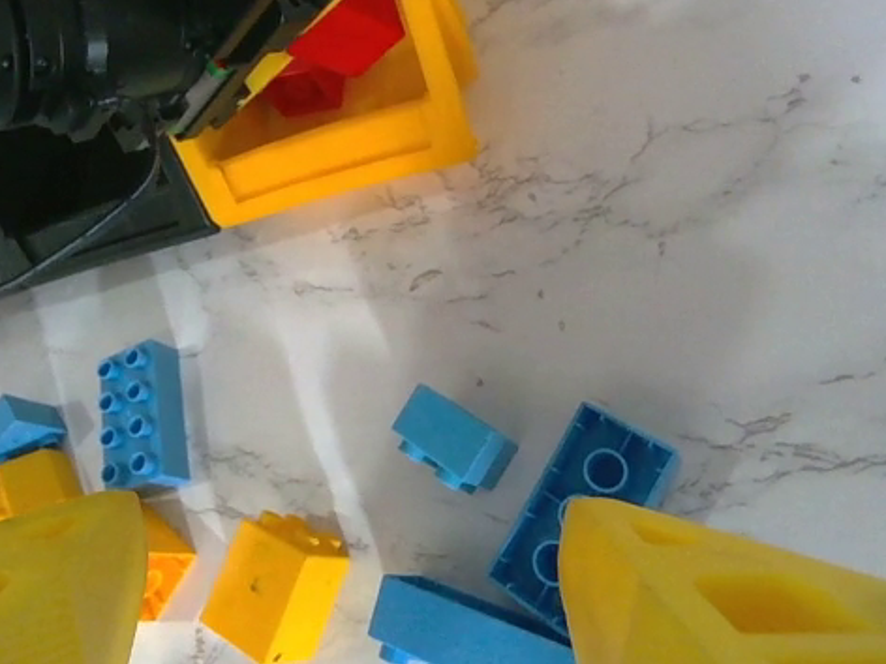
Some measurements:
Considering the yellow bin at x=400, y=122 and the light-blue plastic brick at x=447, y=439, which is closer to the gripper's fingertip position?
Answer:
the light-blue plastic brick
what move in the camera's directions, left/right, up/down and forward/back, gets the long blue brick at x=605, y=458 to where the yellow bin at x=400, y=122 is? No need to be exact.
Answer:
left by 2 inches, up by 5 inches and forward by 2 inches
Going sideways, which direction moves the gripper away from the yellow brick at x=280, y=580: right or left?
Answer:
right
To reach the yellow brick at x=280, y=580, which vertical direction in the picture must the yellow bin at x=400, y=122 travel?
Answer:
down
